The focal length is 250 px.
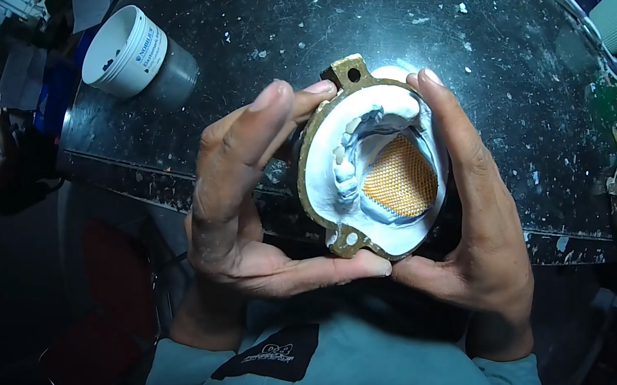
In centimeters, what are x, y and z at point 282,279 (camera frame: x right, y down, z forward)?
(-1.5, 5.0, 13.7)

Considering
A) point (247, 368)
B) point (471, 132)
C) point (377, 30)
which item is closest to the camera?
point (471, 132)

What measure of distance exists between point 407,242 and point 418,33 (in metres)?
0.179

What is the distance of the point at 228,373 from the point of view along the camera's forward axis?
0.643 feet

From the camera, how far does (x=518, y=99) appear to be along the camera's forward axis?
16.0cm

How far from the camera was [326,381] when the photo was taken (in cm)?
17.5

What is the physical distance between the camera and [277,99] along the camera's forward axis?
6.7 centimetres

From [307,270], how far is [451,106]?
114 mm

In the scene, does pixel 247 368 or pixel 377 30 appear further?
pixel 247 368

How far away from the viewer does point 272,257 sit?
5.65 inches

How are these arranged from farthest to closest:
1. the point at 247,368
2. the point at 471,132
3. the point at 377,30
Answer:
the point at 247,368 → the point at 377,30 → the point at 471,132

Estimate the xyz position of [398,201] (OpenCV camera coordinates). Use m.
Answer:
(0.053, 0.006, 0.141)

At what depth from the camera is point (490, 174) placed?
0.101 meters

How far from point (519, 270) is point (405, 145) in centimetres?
11.4

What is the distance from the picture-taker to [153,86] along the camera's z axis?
0.691 feet

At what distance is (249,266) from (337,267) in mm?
47

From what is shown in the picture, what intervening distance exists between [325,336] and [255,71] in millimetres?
279

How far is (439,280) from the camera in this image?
0.136 metres

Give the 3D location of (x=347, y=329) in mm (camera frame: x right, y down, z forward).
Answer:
(43, 161, 258)

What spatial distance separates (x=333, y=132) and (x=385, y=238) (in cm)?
7.2

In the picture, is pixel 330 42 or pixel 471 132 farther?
pixel 330 42

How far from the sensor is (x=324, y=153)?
0.107 metres
